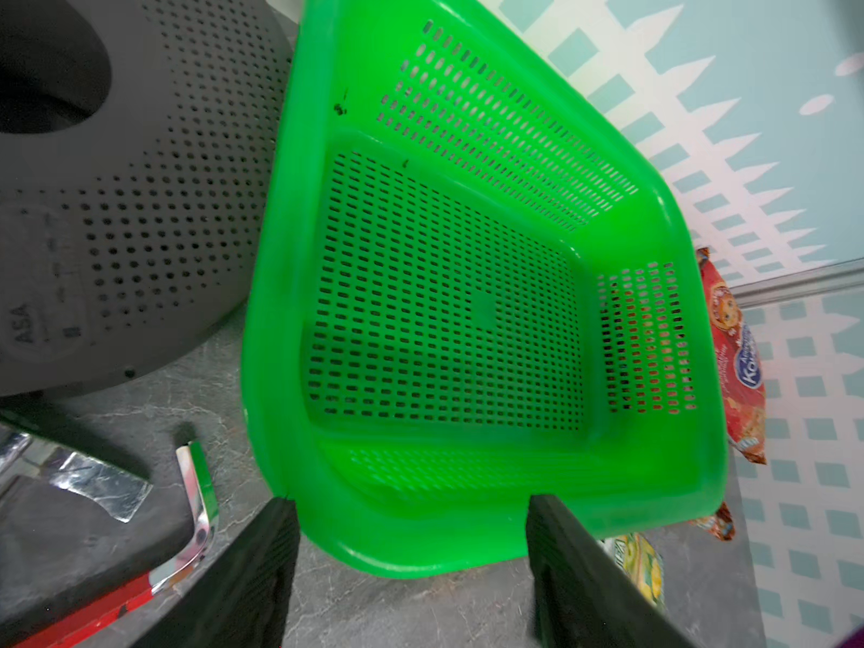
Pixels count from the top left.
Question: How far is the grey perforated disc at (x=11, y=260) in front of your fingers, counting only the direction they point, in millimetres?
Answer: That'd be 37 millimetres.

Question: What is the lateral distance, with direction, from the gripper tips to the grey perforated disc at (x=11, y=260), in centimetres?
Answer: Should be 11.4 centimetres to the left.

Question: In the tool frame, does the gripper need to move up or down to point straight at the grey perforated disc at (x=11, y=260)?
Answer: Move the gripper up.

